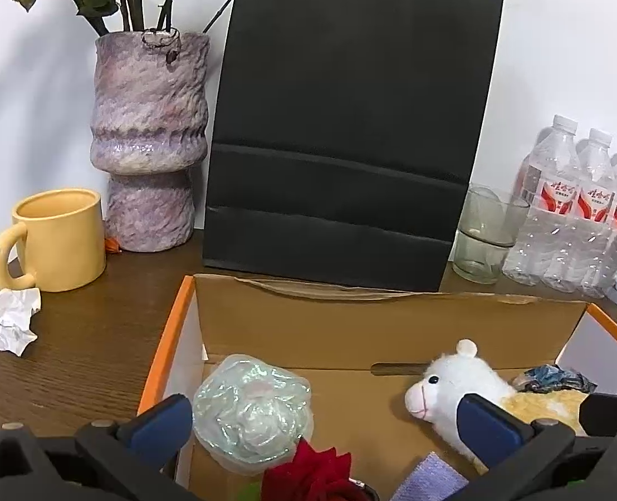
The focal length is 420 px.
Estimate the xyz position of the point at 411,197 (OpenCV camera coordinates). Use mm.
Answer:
(100, -53, 398)

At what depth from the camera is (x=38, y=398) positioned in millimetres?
228

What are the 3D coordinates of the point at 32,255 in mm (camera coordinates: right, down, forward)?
(-258, -2, 328)

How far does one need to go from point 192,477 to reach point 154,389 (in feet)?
0.24

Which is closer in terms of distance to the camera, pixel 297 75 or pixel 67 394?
pixel 67 394

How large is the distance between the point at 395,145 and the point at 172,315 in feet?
0.87

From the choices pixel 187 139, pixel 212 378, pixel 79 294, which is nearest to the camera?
pixel 212 378

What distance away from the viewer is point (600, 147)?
1.433 feet

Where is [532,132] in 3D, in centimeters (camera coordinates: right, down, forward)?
(28.8, -16.2, 47.2)

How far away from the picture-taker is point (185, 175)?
0.45 meters

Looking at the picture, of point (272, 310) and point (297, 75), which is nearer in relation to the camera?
point (272, 310)

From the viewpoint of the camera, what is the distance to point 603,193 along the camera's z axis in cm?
43.8

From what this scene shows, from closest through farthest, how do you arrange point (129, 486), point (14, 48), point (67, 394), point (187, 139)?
1. point (129, 486)
2. point (67, 394)
3. point (187, 139)
4. point (14, 48)

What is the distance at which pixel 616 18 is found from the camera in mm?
387

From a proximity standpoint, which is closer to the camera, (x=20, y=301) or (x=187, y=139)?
(x=20, y=301)

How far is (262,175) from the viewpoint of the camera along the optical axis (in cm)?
40.0

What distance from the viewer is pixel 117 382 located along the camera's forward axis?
25.8cm

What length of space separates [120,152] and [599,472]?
431mm

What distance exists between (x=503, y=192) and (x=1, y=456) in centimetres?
56.5

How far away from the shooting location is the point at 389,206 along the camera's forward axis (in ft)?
1.33

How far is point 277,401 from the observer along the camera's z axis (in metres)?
0.19

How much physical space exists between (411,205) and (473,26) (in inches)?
7.50

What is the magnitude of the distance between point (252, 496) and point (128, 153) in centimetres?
33.3
